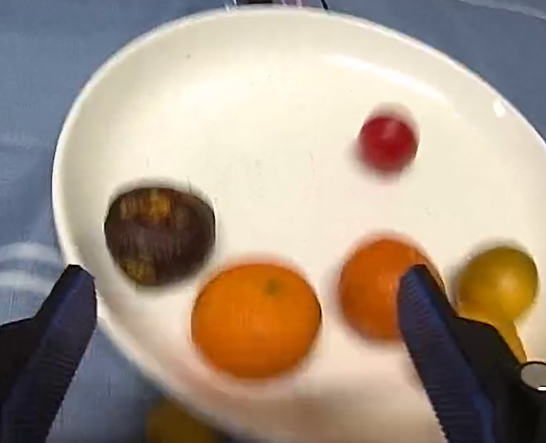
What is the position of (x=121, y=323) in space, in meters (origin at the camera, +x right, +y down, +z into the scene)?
(-0.049, 0.035, 0.162)

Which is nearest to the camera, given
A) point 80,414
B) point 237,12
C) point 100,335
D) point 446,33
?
point 80,414

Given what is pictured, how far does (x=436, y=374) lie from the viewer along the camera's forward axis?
0.095m

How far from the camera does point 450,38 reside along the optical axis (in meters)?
0.378

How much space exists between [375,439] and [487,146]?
0.188m

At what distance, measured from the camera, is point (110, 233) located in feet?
0.616

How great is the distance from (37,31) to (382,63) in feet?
0.732

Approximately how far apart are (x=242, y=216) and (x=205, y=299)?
0.240 ft

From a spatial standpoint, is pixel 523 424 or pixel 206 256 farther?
pixel 206 256

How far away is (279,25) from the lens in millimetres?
290

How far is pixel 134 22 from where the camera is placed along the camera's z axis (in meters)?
0.318

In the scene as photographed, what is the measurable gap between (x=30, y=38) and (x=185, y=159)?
0.147 metres

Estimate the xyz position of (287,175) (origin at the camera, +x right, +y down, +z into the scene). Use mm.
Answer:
(7, -23, 254)

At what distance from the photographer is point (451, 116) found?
291mm

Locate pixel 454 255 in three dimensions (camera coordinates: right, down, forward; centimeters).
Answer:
(8.9, 1.9, 24.3)

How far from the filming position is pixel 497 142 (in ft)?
0.910

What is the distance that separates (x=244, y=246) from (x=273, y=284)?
0.190ft

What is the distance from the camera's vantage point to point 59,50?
288 millimetres

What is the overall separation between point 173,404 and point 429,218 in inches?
6.18

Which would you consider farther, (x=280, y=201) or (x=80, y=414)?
(x=280, y=201)

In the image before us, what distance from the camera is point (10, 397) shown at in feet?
0.237

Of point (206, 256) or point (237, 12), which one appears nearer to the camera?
point (206, 256)

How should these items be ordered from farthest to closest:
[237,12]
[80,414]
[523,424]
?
[237,12]
[80,414]
[523,424]
